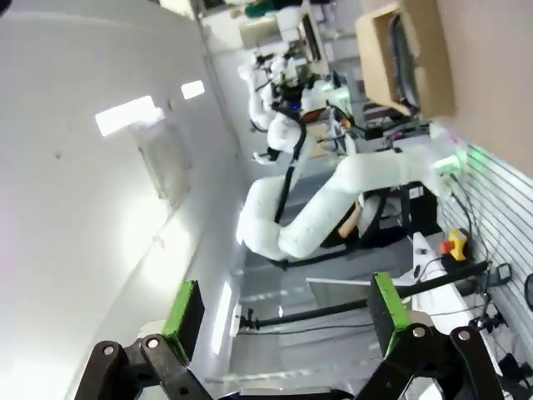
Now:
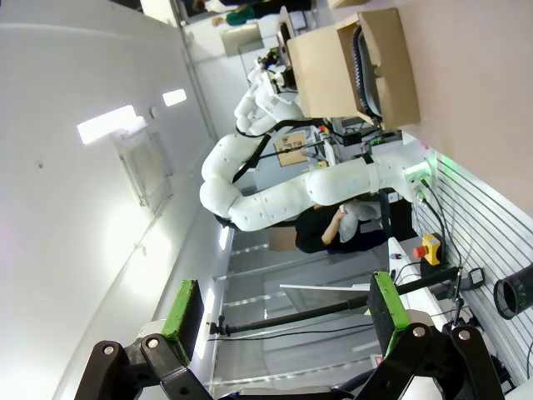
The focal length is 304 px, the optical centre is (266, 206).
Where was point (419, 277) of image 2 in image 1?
[445, 272]
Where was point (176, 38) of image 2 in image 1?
[194, 30]
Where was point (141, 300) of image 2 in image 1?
[159, 293]
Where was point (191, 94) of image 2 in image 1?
[208, 86]
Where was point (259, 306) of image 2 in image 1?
[275, 301]
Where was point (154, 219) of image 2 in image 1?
[172, 212]
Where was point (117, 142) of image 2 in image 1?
[136, 133]
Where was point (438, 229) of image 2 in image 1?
[464, 224]
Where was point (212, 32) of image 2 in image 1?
[230, 25]
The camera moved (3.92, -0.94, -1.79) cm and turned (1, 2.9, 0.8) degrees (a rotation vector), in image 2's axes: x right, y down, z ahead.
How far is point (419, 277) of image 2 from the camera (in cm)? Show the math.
Match in image 1: (445, 272)
Lens distortion: too large to triangulate
Depth ≈ 90.1 cm
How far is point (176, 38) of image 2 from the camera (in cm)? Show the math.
Match in image 1: (194, 30)
Lens distortion: too large to triangulate
Depth ≈ 501.8 cm
